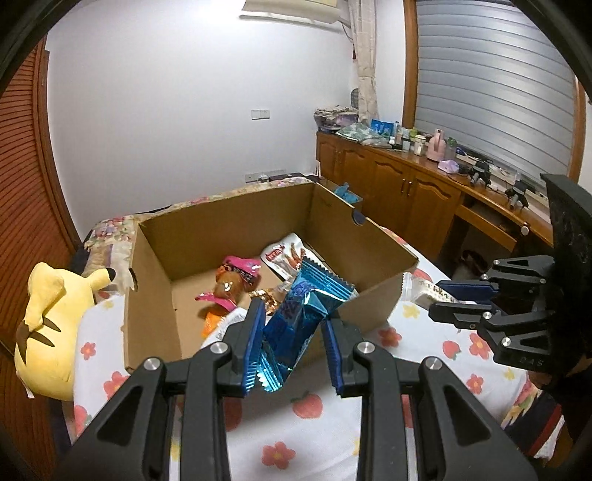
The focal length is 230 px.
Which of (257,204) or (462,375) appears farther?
(257,204)

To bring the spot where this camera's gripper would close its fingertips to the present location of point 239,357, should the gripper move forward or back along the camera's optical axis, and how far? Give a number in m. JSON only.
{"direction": "back", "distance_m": 0.056}

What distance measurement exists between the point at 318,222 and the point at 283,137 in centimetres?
187.7

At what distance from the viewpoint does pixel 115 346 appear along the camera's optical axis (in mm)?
235

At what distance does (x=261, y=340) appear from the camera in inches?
3.87

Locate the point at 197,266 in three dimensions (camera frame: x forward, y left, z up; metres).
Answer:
(0.362, 0.166, -0.037)

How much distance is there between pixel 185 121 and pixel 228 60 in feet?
2.071

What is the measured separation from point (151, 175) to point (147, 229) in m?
1.755

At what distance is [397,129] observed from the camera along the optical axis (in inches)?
62.72

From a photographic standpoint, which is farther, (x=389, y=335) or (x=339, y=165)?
(x=339, y=165)

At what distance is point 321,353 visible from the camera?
246mm

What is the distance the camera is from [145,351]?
0.157m

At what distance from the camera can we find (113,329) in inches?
10.14

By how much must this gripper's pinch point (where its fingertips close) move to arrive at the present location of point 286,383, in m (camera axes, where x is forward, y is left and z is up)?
(0.102, 0.009, -0.129)

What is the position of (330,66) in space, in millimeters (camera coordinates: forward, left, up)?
(1707, -355, 1751)

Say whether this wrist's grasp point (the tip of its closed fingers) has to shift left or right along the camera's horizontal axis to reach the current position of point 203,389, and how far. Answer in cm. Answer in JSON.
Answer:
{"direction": "left", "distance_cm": 2.8}

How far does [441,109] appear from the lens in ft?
4.093

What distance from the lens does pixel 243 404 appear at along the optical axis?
207mm

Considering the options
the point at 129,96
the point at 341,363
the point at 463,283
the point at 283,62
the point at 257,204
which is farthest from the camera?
the point at 283,62

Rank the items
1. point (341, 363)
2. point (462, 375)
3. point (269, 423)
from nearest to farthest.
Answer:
point (341, 363), point (269, 423), point (462, 375)

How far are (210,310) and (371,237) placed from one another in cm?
24.3

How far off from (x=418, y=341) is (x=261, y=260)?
0.293 m

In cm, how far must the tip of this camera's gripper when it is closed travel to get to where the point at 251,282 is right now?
22.2

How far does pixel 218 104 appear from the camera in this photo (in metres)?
1.546

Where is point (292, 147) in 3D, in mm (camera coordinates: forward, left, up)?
(2084, 27, 949)

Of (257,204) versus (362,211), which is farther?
(362,211)

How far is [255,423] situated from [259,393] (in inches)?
1.52
